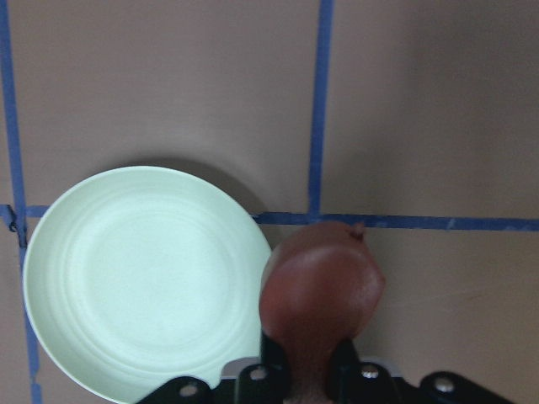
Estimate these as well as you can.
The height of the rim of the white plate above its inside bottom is 1.9 centimetres.
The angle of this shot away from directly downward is 10 deg.
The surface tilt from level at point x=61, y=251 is 31 deg.
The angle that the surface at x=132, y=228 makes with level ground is 2 deg.
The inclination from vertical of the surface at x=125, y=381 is 52 deg.
